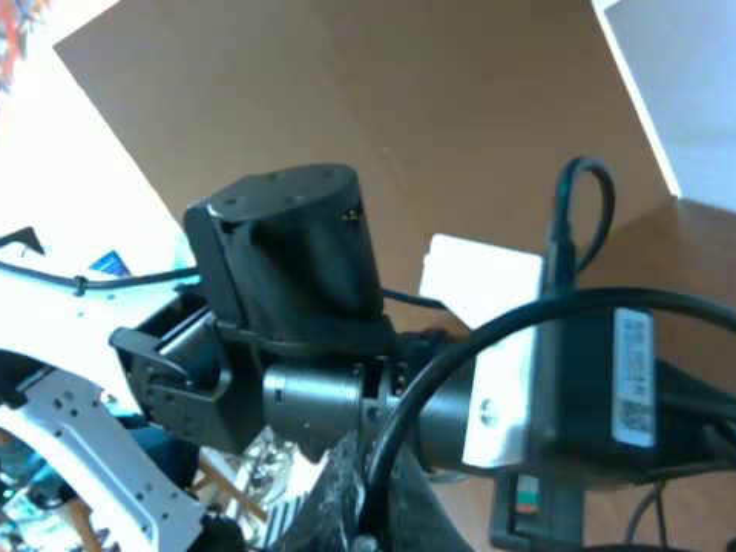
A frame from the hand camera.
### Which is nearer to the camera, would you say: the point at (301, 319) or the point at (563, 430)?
the point at (563, 430)

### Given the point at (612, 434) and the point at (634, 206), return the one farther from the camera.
the point at (634, 206)

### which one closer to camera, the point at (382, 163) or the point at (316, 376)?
the point at (316, 376)

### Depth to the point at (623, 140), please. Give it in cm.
85.5 cm

